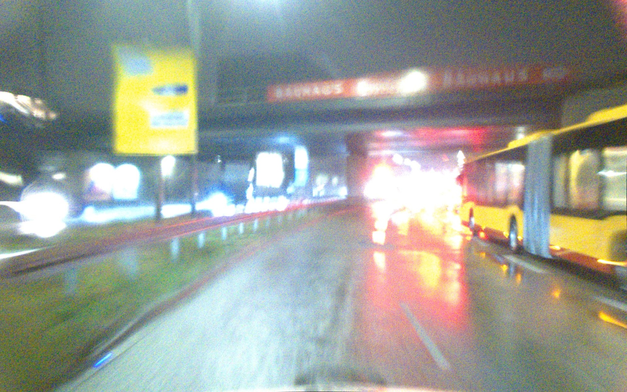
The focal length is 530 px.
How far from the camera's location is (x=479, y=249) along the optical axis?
15.4 m

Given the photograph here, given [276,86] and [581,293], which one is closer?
[581,293]

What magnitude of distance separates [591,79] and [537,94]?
8.56 feet

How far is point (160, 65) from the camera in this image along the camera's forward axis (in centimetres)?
1531

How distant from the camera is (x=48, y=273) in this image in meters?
5.33

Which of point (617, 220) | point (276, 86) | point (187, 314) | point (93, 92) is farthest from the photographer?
point (276, 86)

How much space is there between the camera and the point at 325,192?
1161 inches

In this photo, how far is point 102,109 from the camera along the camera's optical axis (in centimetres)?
1528

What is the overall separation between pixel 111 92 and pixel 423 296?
37.5 ft

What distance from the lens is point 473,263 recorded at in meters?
12.2

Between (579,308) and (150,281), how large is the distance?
641 cm

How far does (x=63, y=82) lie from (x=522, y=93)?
22.4 meters

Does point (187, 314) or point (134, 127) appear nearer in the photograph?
point (187, 314)

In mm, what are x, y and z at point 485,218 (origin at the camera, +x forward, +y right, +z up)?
(18016, 5685, -817)

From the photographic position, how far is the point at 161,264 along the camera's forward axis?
32.6 ft

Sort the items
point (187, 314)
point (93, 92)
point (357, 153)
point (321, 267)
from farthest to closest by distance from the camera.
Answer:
point (357, 153) → point (93, 92) → point (321, 267) → point (187, 314)

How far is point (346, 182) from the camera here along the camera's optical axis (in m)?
53.0

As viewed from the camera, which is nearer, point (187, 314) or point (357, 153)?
point (187, 314)

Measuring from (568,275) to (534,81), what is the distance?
19.6m

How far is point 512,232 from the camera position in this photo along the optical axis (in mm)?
14409

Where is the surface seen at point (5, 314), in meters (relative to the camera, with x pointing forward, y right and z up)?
(6.14, -3.65, -1.35)

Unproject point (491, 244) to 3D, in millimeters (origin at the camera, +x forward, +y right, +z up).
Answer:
(16532, 5419, -1542)

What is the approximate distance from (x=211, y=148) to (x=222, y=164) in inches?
21.4
